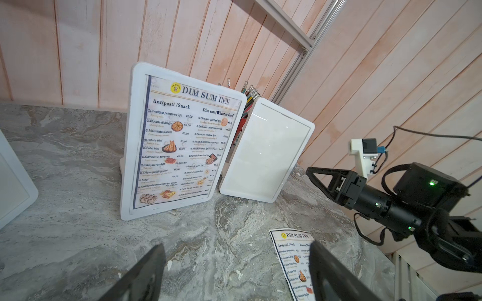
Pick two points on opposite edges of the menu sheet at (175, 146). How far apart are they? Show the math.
True size ~ 13.2 cm
Opposite edges: (140, 142), (223, 152)
Size in pixels = sqrt((223 - 140)**2 + (152 - 142)**2) = 84 px
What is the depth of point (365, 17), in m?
0.61
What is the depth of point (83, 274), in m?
0.20
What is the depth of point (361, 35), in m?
0.63
